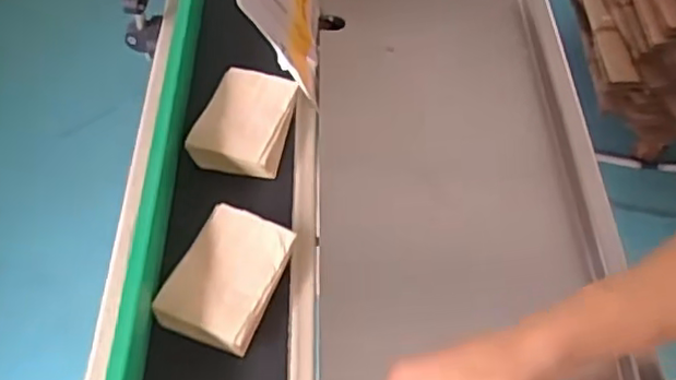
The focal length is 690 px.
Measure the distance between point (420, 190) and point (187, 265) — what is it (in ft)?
2.068

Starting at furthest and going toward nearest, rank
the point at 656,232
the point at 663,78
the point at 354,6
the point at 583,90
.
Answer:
the point at 583,90
the point at 656,232
the point at 663,78
the point at 354,6

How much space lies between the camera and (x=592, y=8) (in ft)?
6.174

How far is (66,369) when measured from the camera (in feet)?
7.557

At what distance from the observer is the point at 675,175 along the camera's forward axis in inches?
68.52

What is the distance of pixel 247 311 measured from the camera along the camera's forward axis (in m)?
0.524

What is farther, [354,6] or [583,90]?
[583,90]

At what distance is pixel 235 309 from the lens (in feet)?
1.725

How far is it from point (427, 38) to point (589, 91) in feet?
3.919

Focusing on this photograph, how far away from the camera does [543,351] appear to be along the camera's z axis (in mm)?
403

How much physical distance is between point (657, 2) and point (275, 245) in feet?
4.531

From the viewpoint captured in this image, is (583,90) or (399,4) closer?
(399,4)

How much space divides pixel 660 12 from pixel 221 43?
1.138 m

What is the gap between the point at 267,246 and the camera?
0.552 m

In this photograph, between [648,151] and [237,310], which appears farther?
[648,151]

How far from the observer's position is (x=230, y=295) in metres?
0.533

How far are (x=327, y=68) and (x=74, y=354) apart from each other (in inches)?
71.62

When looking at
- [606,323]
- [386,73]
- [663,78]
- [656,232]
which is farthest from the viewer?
[656,232]

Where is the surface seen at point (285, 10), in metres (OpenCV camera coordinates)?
(-0.050, -0.172, 0.662)

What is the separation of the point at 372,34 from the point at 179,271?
0.442 metres

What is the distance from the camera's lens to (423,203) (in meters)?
1.137

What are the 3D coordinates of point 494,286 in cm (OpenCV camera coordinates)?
(29.1, 18.0, 128.7)

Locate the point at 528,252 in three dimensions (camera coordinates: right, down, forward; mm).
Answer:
(343, 113, 1249)
